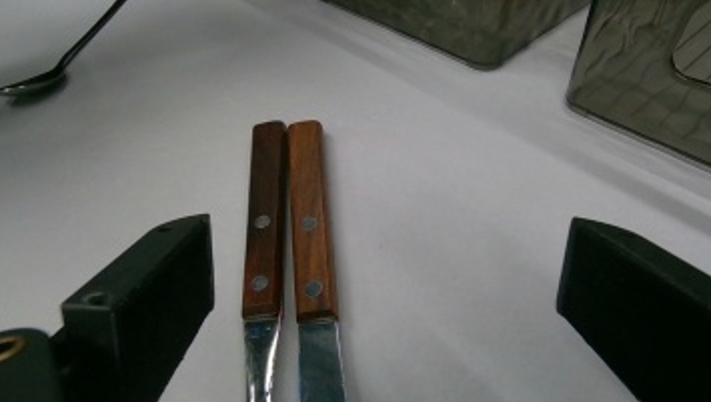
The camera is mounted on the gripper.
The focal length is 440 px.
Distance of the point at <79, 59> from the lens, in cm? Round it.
29
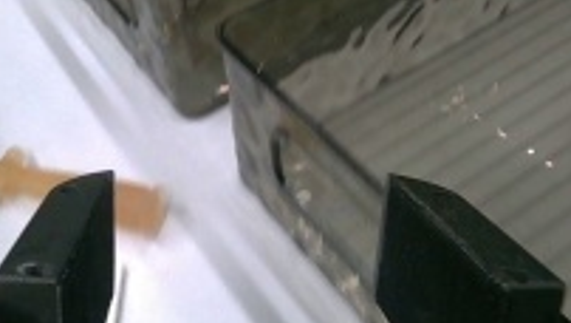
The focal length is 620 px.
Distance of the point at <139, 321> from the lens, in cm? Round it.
22
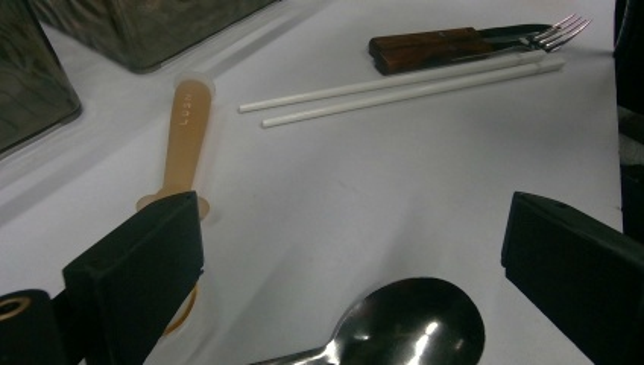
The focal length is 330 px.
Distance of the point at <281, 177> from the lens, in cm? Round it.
16
